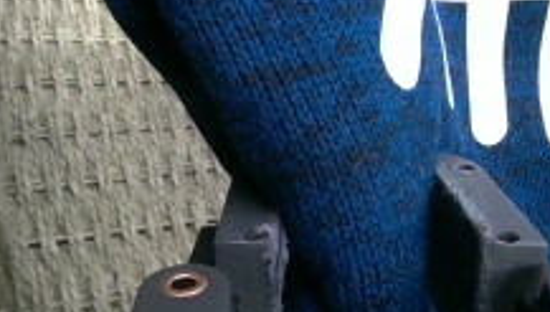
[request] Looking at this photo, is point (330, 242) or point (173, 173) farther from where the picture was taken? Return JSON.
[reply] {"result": "point (173, 173)"}
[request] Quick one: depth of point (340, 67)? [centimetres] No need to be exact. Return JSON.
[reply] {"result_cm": 8}
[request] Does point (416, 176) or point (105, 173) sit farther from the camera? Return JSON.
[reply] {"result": "point (105, 173)"}
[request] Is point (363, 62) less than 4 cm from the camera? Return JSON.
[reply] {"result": false}
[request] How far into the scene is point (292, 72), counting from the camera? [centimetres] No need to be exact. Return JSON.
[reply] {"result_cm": 8}
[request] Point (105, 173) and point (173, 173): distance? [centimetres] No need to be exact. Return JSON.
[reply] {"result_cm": 3}
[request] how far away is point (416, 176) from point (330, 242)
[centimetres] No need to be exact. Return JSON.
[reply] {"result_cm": 2}
